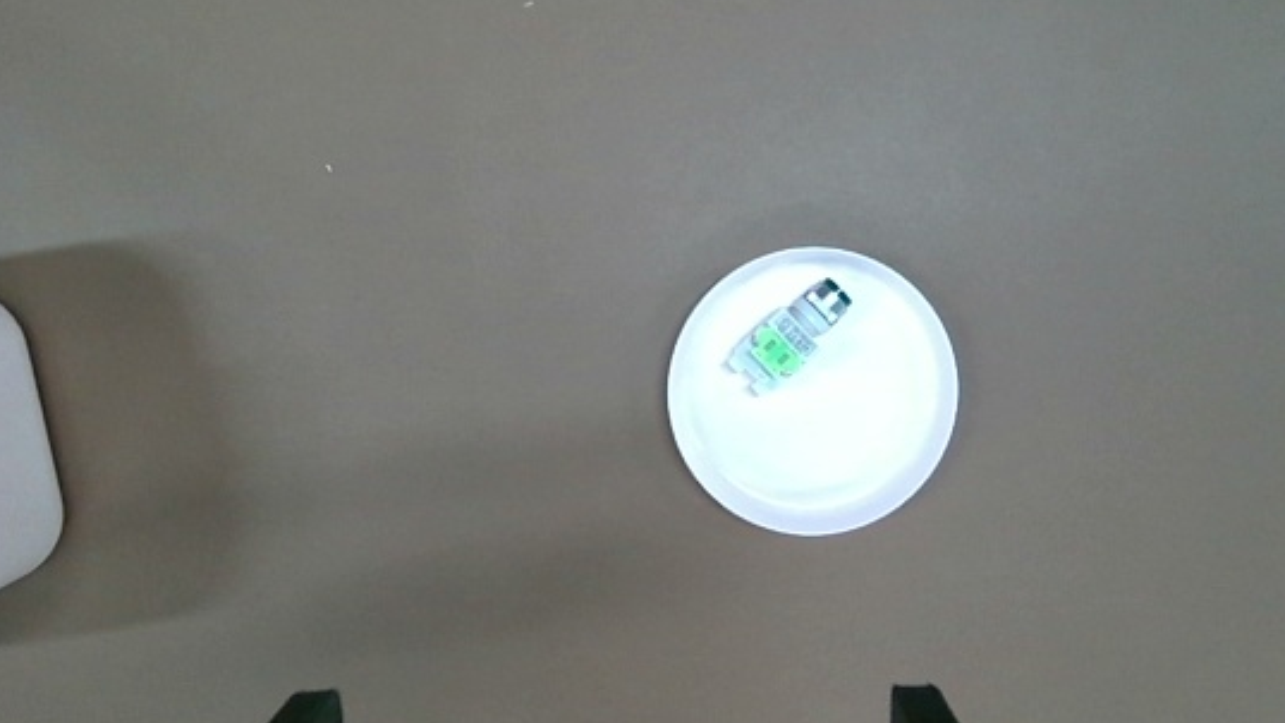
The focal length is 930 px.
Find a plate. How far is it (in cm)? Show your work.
Position in the image: (826, 453)
Edges: (711, 493), (916, 288)
Size in the image = sqrt((916 - 711)**2 + (493 - 288)**2) = 290 px
Real size ~ 18.4 cm
Distance from the camera = focal length * real size / size in the image = 930 * 18.4 / 290 = 59.0 cm
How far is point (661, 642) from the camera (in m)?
0.62
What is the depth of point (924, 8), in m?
0.58
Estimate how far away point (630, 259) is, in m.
0.60
